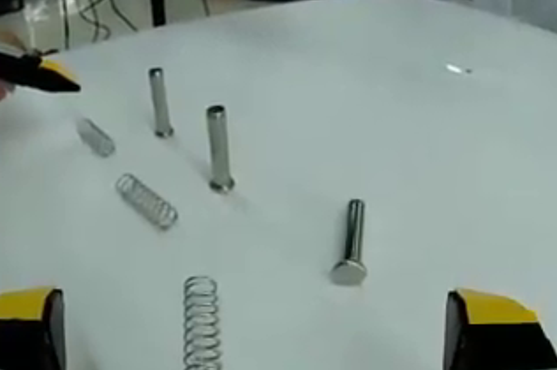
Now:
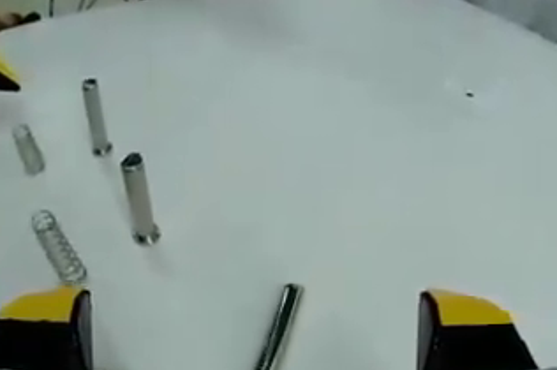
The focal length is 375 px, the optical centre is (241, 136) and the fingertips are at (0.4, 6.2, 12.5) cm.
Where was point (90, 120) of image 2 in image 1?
[155, 104]
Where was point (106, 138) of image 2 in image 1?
[169, 123]
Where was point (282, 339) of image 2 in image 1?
[359, 234]
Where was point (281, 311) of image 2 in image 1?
[354, 217]
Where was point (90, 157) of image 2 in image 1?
[154, 139]
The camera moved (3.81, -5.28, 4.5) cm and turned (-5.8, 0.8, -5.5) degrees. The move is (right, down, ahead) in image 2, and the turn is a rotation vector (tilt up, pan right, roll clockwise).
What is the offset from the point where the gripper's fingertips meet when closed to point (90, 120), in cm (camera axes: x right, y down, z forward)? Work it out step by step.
Same point in image 1: (155, 104)
Lens distortion: too large to triangulate
Depth: about 24.9 cm
Right of the camera: about -10.6 cm
Down from the camera: about -1.1 cm
Offset = (right, down, depth) - fingertips = (-10.6, -1.1, 24.9) - (0.4, 6.2, 12.5) = (-11.0, -7.3, 12.4) cm
Between the fingers? no
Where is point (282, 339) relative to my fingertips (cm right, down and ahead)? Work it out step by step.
Same point in image 1: (359, 234)
Lens distortion: too large to triangulate
Depth: about 15.5 cm
Right of the camera: about 1.9 cm
Down from the camera: about 9.4 cm
Offset = (right, down, depth) - fingertips = (1.9, 9.4, 15.5) - (0.4, 6.2, 12.5) = (1.5, 3.2, 3.0) cm
Between the fingers? no
